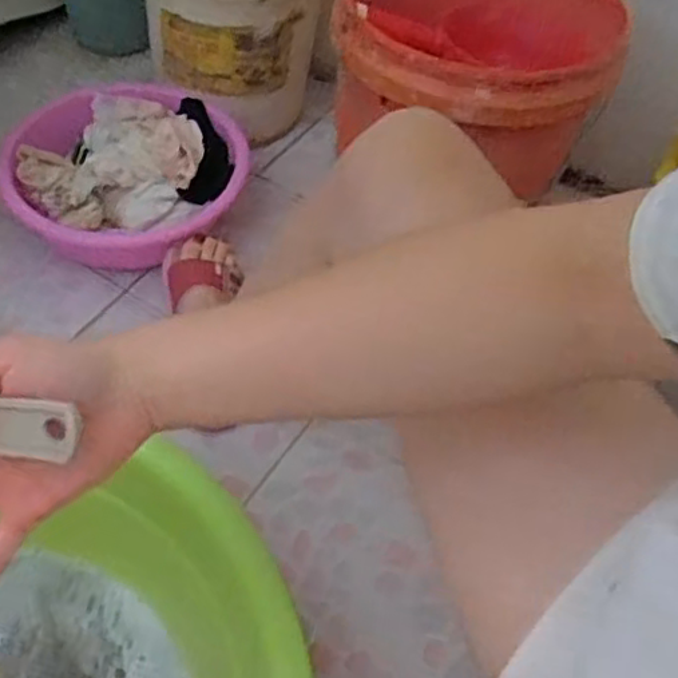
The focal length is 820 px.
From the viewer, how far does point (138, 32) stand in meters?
1.330

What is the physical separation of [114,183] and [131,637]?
52.1 centimetres

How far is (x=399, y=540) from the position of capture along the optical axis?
2.837 feet

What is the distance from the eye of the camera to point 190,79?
3.731 feet

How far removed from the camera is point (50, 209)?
3.203ft

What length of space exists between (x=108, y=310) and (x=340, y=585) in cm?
41.8

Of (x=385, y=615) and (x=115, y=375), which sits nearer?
(x=115, y=375)

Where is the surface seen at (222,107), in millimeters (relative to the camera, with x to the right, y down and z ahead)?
(-174, -345, 1177)

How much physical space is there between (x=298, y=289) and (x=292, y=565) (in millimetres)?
514

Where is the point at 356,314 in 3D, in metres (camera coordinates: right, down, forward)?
(0.006, -0.013, 0.389)

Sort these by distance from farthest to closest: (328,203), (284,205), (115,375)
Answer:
(284,205) > (328,203) > (115,375)

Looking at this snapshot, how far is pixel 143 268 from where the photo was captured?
40.61 inches

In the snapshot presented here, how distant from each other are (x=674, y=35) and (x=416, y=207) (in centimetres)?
66.9

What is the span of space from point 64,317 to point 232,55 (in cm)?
44.1

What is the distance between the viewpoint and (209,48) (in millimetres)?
1103

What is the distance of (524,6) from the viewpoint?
1.031m

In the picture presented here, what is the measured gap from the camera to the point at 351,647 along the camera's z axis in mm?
806

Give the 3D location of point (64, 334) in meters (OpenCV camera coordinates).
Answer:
(-0.351, -0.005, 1.016)

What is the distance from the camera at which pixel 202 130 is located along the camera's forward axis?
1.110 meters

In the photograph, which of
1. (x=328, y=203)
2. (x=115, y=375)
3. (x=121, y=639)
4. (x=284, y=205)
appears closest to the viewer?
(x=115, y=375)

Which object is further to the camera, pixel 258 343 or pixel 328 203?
pixel 328 203

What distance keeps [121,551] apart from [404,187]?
1.315ft
